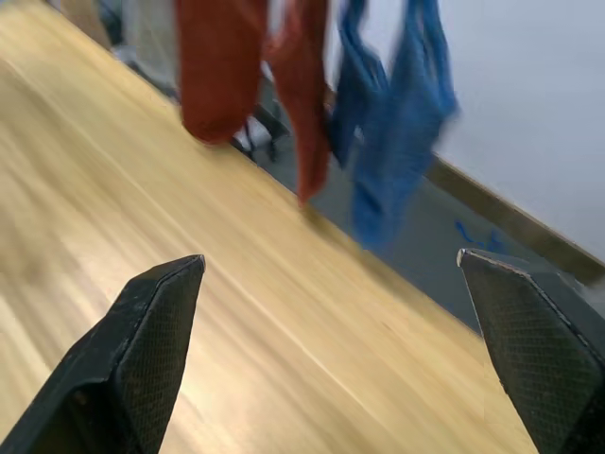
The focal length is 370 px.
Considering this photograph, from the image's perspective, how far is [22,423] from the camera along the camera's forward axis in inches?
2.19

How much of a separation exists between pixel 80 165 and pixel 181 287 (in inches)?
13.82

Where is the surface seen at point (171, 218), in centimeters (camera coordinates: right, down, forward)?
(-11.9, -0.6, 33.5)

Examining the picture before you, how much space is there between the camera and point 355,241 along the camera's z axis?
1.032ft

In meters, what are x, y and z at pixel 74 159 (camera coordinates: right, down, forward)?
(-0.232, -0.067, 0.370)

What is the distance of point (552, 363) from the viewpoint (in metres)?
0.066

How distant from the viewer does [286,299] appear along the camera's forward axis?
29.1 cm

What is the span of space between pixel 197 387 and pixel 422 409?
155 millimetres

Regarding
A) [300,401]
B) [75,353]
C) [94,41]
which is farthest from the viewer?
[94,41]

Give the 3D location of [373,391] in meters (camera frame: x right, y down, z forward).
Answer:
(0.049, 0.114, 0.252)

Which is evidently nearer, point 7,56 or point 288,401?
point 288,401

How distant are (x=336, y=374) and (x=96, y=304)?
19.2 centimetres

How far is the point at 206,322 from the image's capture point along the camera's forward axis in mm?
282

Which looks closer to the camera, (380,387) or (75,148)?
(380,387)

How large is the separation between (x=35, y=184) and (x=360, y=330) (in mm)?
333

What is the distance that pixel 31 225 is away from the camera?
32.9cm

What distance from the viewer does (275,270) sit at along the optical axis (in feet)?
1.001

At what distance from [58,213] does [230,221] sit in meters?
0.160

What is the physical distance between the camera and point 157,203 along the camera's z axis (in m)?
0.343

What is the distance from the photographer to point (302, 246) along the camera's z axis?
31.7cm

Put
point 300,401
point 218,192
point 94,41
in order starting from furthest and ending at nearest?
point 94,41 > point 218,192 > point 300,401

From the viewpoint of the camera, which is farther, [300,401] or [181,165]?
[181,165]

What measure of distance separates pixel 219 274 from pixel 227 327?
46 millimetres
